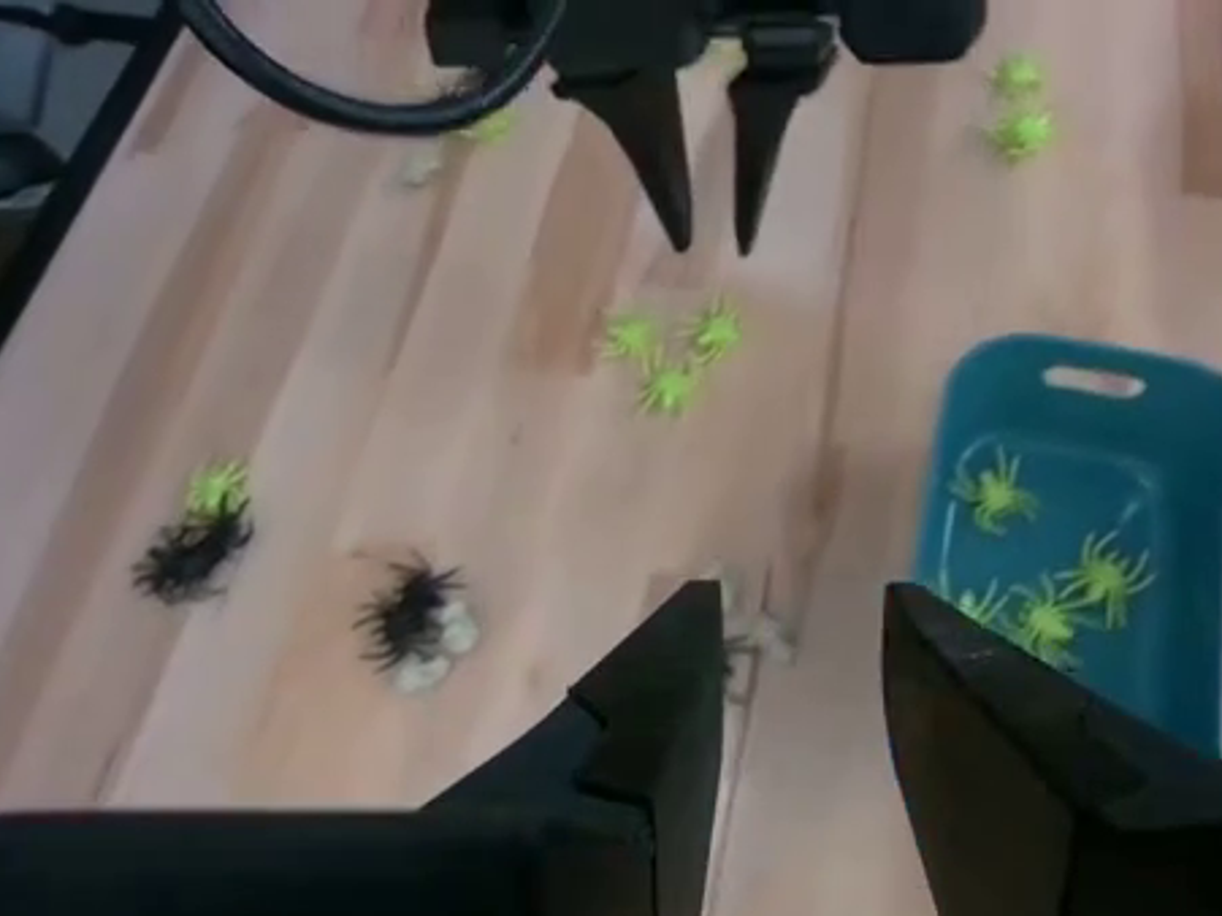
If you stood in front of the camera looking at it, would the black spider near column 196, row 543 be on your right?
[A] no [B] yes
[B]

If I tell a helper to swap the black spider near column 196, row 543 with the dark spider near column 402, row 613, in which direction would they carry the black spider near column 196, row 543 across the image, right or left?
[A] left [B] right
[B]

